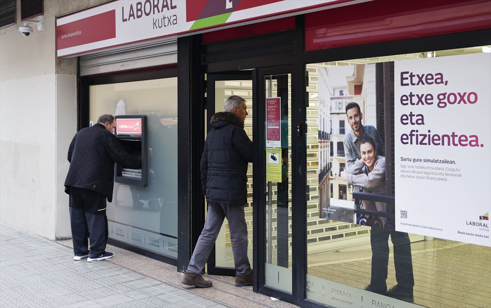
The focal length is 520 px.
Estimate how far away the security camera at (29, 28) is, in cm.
718.8
